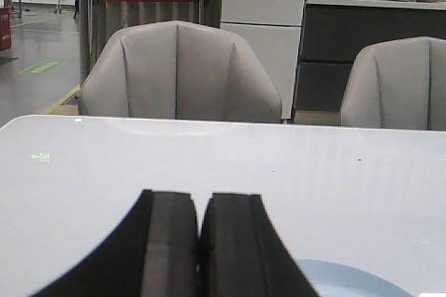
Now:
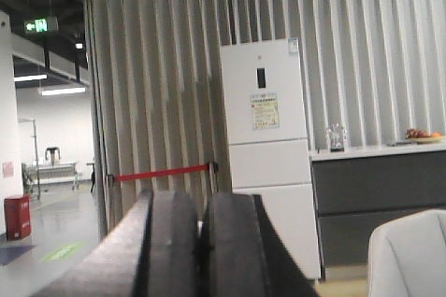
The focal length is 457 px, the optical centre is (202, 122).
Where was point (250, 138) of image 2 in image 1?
out of view
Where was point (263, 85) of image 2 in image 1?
out of view
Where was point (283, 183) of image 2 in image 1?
[273, 23]
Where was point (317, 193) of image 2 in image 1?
[304, 39]
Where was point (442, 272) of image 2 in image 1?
[419, 94]
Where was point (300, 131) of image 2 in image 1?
out of view
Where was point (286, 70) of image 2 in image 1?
out of view
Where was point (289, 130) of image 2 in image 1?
out of view
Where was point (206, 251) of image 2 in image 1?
on the gripper
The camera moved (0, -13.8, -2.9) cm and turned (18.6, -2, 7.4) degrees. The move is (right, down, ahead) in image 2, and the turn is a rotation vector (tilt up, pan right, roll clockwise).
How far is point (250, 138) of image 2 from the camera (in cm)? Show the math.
Same point in image 1: out of view, so can't triangulate
Estimated depth: about 322.1 cm
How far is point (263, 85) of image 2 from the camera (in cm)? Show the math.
Same point in image 1: out of view, so can't triangulate
Estimated depth: about 322.8 cm
